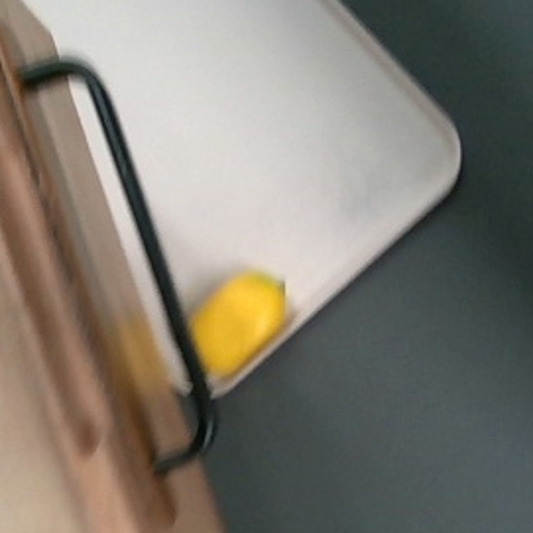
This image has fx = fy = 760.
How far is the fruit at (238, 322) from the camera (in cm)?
51.7
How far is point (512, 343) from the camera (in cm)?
53.8
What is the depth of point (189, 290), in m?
0.556
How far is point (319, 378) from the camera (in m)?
0.554
